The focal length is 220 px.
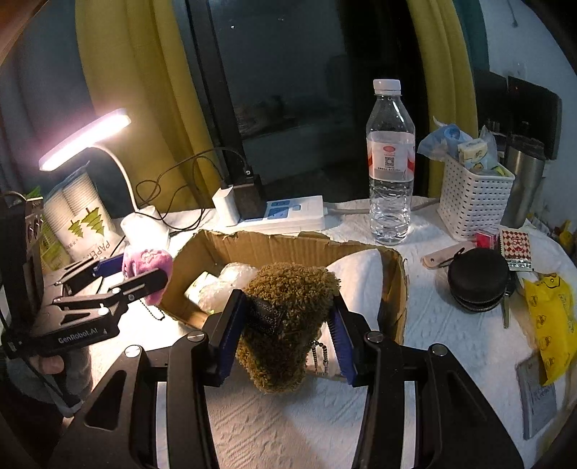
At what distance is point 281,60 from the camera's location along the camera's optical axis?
0.574 metres

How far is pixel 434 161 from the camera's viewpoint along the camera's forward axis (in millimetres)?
668

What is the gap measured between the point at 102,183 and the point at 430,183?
1169mm

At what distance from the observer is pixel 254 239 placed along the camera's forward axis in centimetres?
26.8

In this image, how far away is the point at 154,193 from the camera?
0.512 meters

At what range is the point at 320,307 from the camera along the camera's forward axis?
4.20 inches

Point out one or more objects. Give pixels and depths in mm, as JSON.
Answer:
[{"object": "brown plush", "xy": [288, 318], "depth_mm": 103}, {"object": "cardboard box", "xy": [288, 248], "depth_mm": 253}, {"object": "white-covered counter", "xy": [288, 414], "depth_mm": 156}]

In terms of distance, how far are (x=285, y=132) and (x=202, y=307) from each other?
69.8 cm

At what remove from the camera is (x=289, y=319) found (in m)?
0.103

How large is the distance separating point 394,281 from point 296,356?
15.3 cm

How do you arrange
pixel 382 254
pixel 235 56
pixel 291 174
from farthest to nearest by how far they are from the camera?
1. pixel 291 174
2. pixel 235 56
3. pixel 382 254

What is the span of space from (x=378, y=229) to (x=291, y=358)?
0.243 metres

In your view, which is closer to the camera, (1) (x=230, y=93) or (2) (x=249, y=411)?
(2) (x=249, y=411)

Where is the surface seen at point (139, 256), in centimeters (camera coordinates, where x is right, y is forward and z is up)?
(-13.5, 17.3, -1.9)

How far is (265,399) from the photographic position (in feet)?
0.562

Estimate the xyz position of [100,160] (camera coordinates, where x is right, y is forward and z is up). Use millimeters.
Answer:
(-537, 452, 219)

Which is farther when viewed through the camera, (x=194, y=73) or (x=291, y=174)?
(x=291, y=174)

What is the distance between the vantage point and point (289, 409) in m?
0.161
